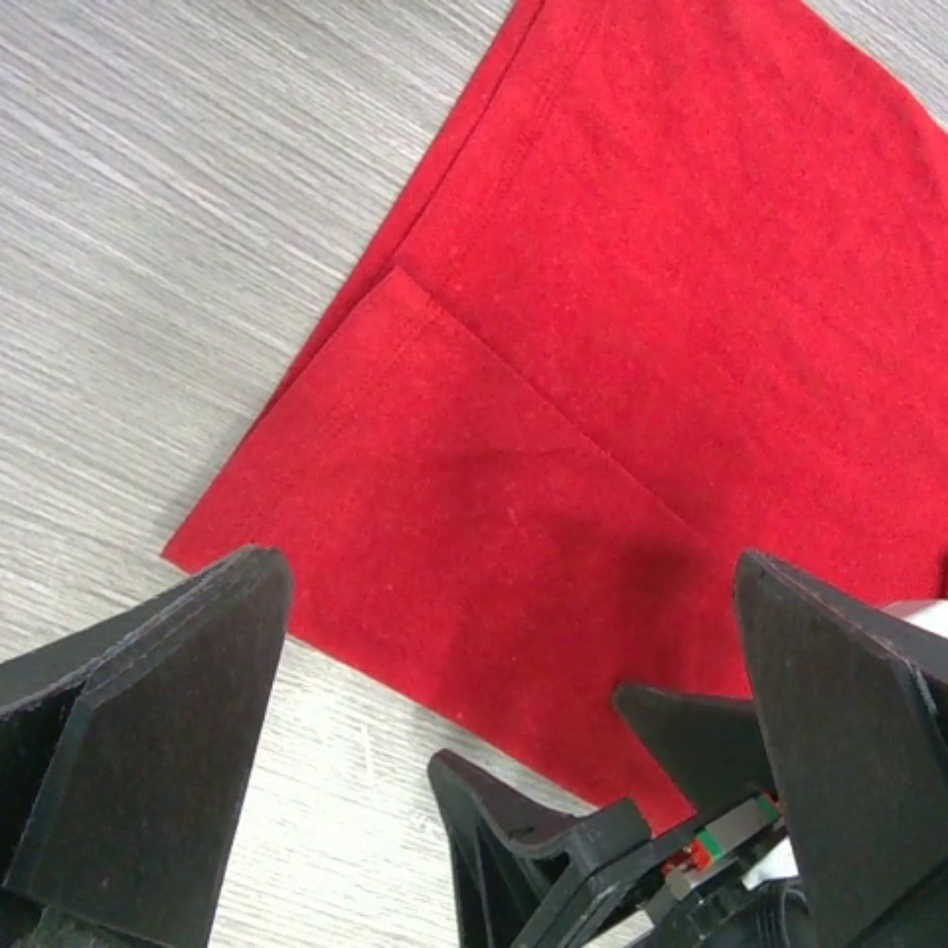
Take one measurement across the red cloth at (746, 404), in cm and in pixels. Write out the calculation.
Real span: about 36.6 cm
Opposite edges: (519, 757), (929, 121)
Span in pixels = sqrt((929 - 519)^2 + (757 - 121)^2) = 757 px
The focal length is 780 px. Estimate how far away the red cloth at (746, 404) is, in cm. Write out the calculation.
Distance = focal length * real span / span in pixels = 780 * 36.6 / 757 = 37.7 cm
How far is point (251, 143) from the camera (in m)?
0.299
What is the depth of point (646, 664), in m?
0.346
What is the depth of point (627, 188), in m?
0.342
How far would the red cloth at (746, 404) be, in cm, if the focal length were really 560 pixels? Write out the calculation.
Distance = focal length * real span / span in pixels = 560 * 36.6 / 757 = 27.1 cm
